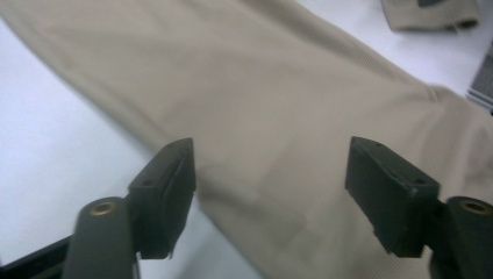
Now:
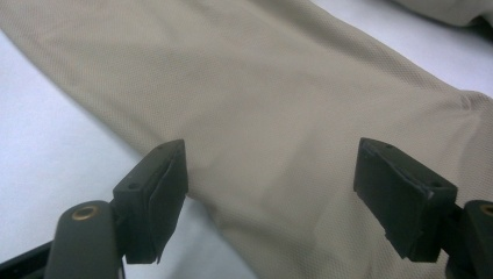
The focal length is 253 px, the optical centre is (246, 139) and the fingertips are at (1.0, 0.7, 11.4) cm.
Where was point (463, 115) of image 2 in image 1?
[429, 107]
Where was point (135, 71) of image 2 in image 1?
[129, 60]
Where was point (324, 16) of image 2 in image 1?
[308, 15]
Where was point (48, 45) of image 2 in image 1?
[46, 33]
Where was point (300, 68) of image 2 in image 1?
[283, 61]
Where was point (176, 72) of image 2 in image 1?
[168, 62]
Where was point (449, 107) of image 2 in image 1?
[416, 99]
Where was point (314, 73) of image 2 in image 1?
[296, 66]
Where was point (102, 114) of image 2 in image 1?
[96, 97]
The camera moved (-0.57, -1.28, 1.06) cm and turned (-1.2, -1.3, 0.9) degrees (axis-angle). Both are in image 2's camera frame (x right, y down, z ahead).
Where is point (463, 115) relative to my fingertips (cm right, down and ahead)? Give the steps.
In image 1: (429, 107)
Lens distortion: small
Corrected for the turn = (429, 107) rotated by (1.2, 1.3, -0.9) degrees = (438, 98)
Parallax in x = 438 - 463 = -25 px
Pixels from centre = 438 - 246 = 192 px
Depth = (focal length * move right - pixels from centre * move ahead) / parallax = (253 * (-0.57) - 192 * 1.06) / (-25) = (-144.21 - 203.52) / (-25) = -347.73 / (-25) = 13.9 cm
Right of the camera = (x - centre x) * depth / focal length = (463 - 246) * 13.9 / 253 = 11.9 cm
Down from the camera = (y - centre y) * depth / focal length = (115 - 139) * 13.9 / 253 = -1.3 cm
From the fingertips = (right, down, depth) - fingertips = (11.9, -1.3, 13.9) - (1.0, 0.7, 11.4) = (10.9, -2.0, 2.5) cm
Is that point where the fingertips would close? no
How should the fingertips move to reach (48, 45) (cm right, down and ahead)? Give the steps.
In image 1: (46, 33)
Lens distortion: small, but there's too little parallax to triangulate reliably
Depth: about 15.7 cm
Right of the camera = (x - centre x) * depth / focal length = (48 - 246) * 15.7 / 253 = -12.3 cm
Down from the camera = (y - centre y) * depth / focal length = (45 - 139) * 15.7 / 253 = -5.8 cm
From the fingertips = (right, down, depth) - fingertips = (-12.3, -5.8, 15.7) - (1.0, 0.7, 11.4) = (-13.3, -6.5, 4.3) cm
Is that point where the fingertips would close? no
